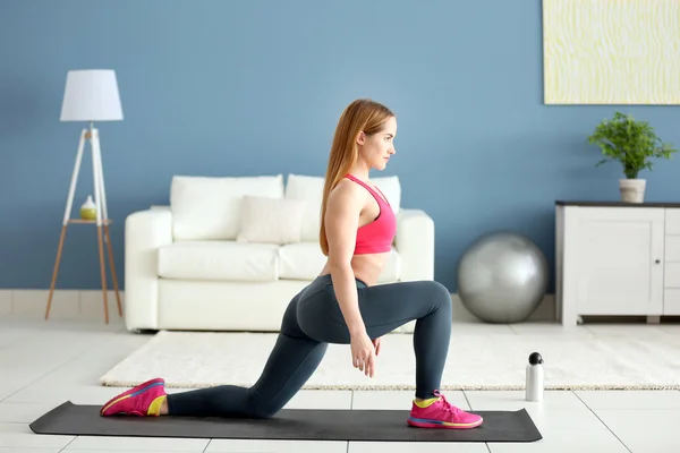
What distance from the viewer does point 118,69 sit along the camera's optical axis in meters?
5.98

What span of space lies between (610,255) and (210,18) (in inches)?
110

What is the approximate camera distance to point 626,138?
5.59 metres

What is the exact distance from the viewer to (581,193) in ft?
19.4

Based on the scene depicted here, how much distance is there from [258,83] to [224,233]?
1.03 metres

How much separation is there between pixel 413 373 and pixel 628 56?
2892 mm

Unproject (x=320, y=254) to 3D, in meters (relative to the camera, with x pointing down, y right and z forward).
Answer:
(0.15, -0.10, 5.04)

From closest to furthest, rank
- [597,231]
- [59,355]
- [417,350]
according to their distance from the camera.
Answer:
[417,350] → [59,355] → [597,231]

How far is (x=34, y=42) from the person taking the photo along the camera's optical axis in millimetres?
6000

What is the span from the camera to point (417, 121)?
234 inches

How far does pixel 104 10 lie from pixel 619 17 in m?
3.16

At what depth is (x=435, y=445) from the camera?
2836 mm

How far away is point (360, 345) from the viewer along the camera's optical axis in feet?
8.58

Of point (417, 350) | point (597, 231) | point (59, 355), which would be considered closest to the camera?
point (417, 350)

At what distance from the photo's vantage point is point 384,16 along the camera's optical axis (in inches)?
233

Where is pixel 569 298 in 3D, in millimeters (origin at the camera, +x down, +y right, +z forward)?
(410, 1307, 5473)

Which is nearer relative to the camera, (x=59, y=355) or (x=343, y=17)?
(x=59, y=355)

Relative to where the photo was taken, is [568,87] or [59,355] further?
[568,87]

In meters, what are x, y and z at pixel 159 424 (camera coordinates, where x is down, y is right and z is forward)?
(0.63, -0.57, 3.04)

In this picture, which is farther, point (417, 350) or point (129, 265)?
point (129, 265)

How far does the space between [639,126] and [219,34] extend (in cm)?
259

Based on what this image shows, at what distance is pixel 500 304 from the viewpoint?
538 centimetres

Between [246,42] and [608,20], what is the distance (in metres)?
2.22
